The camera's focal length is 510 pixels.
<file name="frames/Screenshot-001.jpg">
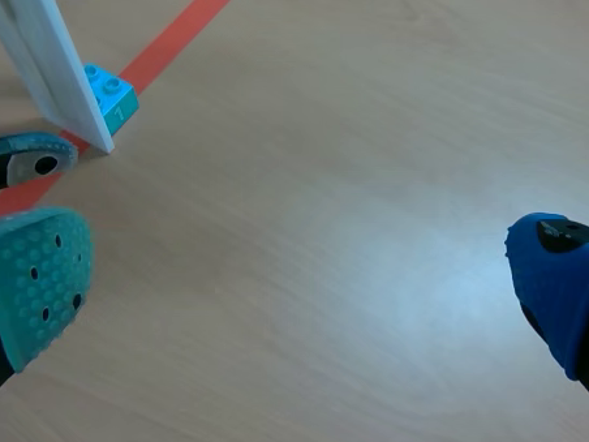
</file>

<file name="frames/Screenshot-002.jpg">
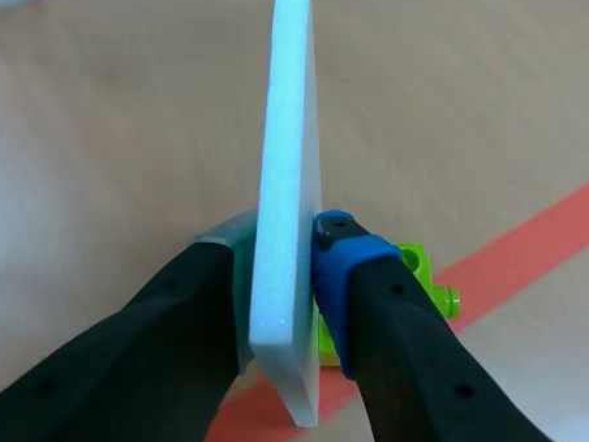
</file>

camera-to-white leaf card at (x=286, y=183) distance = 9 cm
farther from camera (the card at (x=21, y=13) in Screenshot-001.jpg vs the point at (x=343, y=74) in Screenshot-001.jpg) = The point at (x=343, y=74) in Screenshot-001.jpg
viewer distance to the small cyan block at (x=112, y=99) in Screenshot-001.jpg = 31 cm
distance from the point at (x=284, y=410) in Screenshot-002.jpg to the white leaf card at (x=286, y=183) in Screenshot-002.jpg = 10 cm
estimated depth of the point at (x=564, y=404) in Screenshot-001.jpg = 27 cm
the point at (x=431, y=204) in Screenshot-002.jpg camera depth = 20 cm
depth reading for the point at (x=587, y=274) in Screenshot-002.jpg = 18 cm
